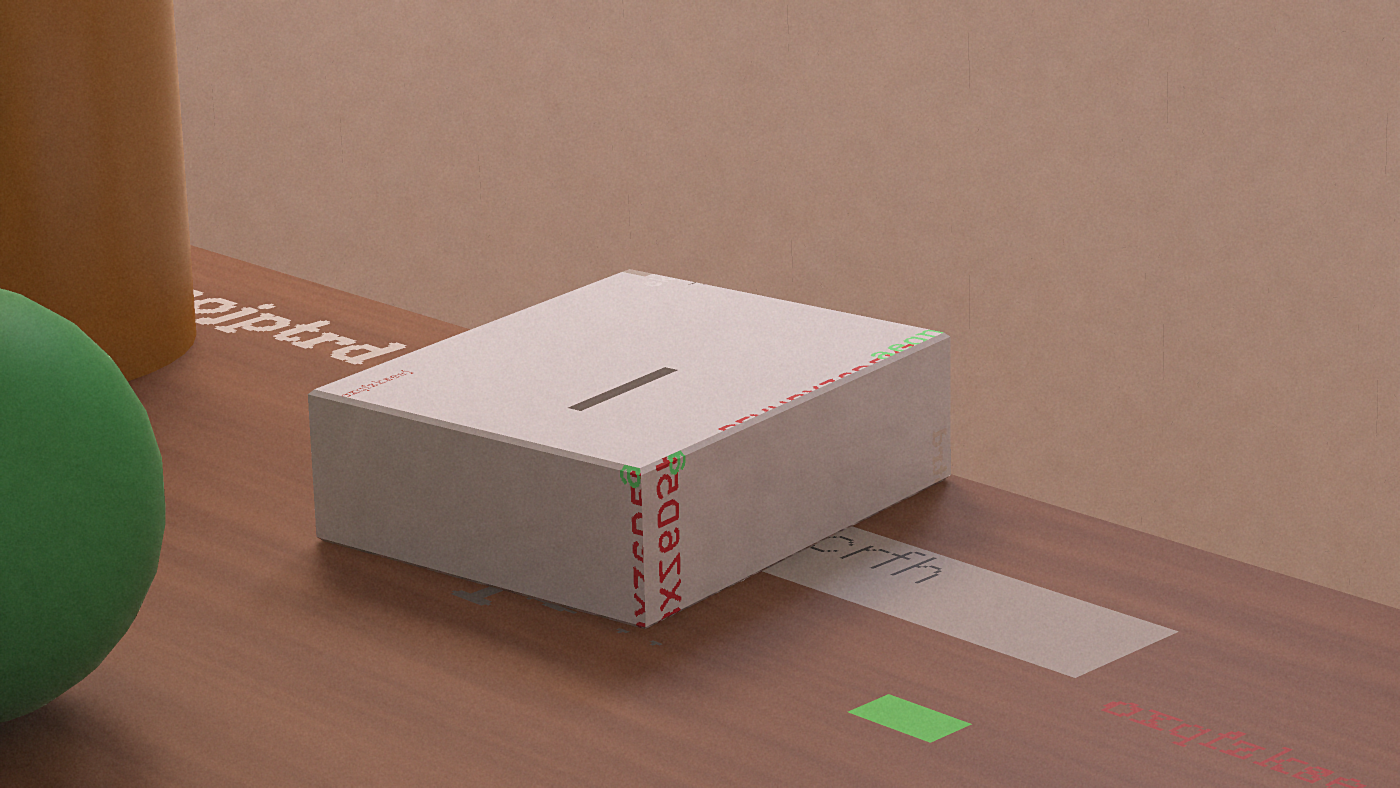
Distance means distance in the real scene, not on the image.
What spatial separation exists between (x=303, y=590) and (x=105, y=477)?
7.9 centimetres

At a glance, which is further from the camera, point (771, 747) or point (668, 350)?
point (668, 350)

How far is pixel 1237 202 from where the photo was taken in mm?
916

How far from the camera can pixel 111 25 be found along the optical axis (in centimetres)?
69.2

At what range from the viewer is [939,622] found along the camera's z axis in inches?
23.07

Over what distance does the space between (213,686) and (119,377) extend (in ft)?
0.174

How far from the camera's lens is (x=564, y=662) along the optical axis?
0.574m

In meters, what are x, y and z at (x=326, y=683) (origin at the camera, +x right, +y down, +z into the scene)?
(-0.057, 0.044, 0.568)

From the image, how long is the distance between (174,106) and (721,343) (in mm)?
140

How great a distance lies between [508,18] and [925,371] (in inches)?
19.00

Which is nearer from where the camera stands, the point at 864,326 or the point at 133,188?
the point at 864,326

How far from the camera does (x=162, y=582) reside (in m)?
0.611

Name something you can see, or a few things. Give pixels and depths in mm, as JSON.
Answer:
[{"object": "box", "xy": [631, 443], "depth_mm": 589}]

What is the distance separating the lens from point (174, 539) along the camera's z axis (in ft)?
2.065

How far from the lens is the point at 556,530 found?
0.591m

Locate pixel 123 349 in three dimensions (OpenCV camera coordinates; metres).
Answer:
(-0.110, -0.008, 0.709)

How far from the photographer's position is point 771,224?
1.037 m

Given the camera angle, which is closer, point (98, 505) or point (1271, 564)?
point (98, 505)
